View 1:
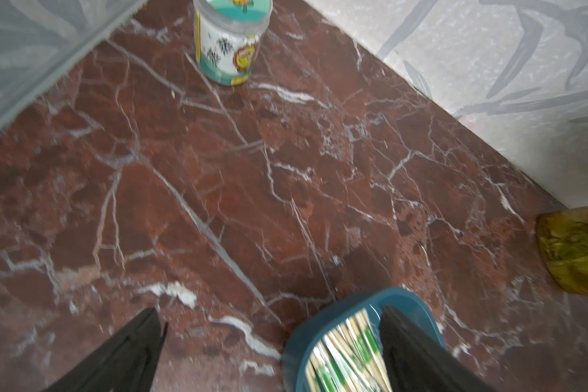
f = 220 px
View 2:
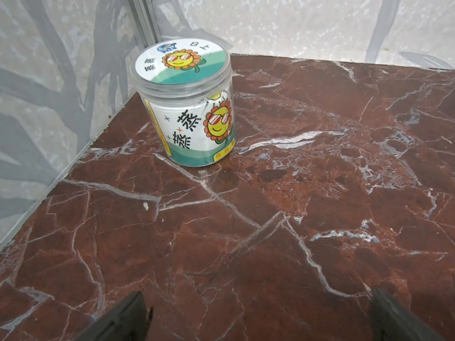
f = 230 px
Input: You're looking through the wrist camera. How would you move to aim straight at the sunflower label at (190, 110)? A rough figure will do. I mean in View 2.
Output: Shift it 0.05 m to the left and 0.05 m up.
